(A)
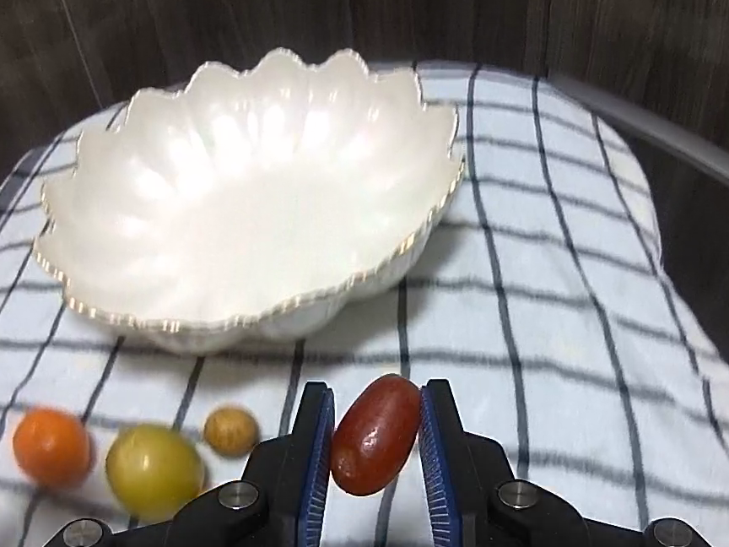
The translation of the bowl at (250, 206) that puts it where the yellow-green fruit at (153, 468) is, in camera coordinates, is 0.7 centimeters to the left, 13.1 centimeters down and 17.1 centimeters back.
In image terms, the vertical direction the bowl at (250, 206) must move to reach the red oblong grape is down.
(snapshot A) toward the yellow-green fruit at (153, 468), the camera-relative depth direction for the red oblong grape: farther
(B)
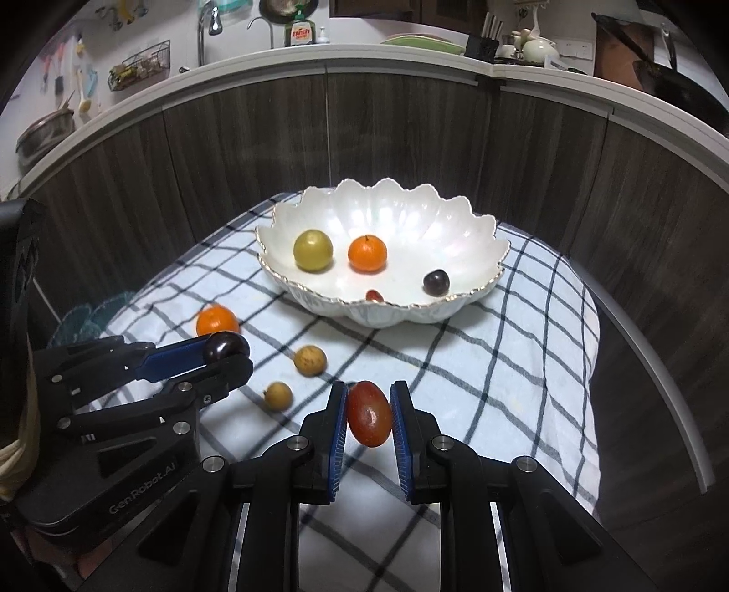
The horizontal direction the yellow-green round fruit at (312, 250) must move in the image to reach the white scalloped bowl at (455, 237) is right.
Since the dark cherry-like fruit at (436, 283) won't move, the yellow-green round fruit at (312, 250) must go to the right in the image to meet it.
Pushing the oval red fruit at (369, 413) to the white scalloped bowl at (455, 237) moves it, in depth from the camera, farther
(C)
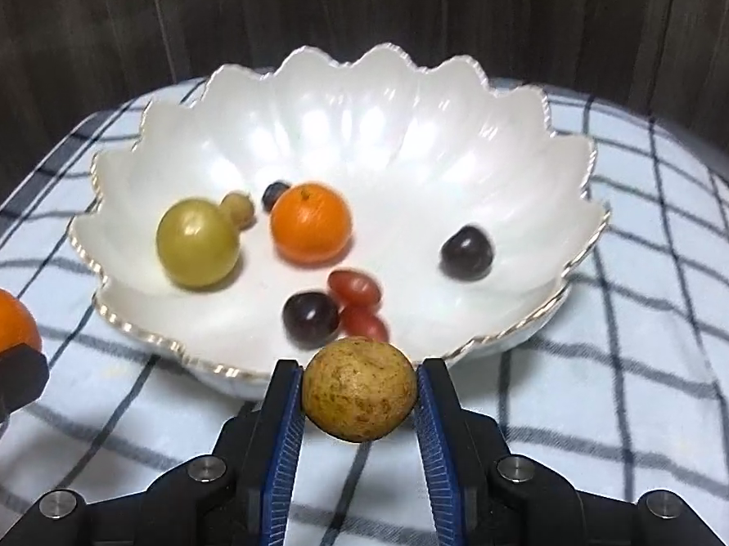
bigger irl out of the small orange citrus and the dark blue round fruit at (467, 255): the small orange citrus
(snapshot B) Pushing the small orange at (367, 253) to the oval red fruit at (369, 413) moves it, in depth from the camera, closer
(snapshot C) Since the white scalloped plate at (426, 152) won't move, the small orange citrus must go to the right in the image to meet it.
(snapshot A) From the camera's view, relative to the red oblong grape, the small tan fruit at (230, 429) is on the left.
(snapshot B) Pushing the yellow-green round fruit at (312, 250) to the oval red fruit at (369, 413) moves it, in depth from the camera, closer
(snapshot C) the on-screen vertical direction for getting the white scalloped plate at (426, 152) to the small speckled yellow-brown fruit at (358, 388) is down
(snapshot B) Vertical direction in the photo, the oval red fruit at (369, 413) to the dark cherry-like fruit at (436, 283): up.
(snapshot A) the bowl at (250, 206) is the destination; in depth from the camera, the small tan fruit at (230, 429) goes farther
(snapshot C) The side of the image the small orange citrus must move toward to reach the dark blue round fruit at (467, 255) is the right.
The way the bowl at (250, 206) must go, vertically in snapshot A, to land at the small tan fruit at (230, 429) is down.
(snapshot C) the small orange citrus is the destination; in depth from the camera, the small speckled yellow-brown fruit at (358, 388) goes farther
